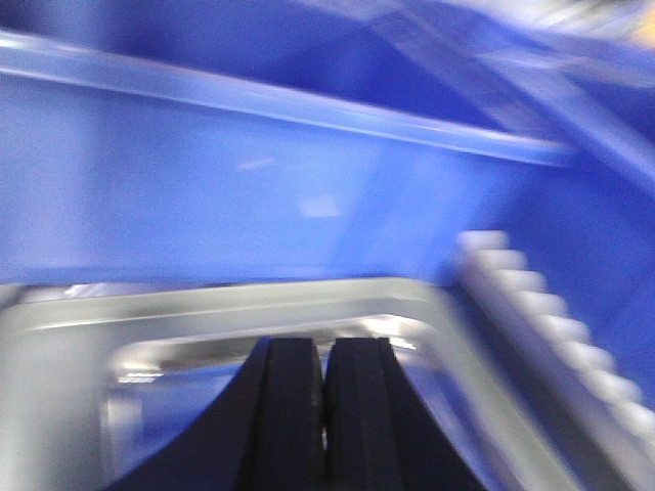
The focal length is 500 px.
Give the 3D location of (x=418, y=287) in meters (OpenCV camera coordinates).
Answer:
(0.100, 0.063, 0.492)

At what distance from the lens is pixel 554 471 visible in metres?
0.390

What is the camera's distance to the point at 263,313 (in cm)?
40.5

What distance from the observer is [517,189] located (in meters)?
0.491

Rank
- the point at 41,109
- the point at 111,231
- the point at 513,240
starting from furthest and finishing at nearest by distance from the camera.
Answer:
the point at 513,240 → the point at 111,231 → the point at 41,109

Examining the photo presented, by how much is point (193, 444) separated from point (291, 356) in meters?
0.030

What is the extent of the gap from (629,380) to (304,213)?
0.305m

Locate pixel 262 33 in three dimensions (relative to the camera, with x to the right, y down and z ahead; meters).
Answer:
(-0.068, -0.243, 0.646)

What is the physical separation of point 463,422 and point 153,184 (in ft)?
0.967

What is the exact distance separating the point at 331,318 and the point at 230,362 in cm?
9.8

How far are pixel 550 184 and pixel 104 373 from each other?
41.2 centimetres

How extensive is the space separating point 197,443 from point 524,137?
43.2 cm

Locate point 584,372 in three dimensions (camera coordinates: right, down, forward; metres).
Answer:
(0.229, 0.127, 0.433)

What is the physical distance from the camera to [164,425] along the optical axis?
0.318 meters

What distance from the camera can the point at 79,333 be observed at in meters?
0.343

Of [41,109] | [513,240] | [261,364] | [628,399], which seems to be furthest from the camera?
[513,240]

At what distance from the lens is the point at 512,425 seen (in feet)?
1.350

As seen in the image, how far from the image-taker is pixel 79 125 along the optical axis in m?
0.296

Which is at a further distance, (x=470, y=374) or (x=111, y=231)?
(x=470, y=374)

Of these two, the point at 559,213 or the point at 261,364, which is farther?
the point at 559,213

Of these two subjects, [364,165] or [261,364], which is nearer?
[261,364]

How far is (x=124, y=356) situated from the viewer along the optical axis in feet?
1.115

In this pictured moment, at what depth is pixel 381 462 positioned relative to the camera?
7.3 centimetres
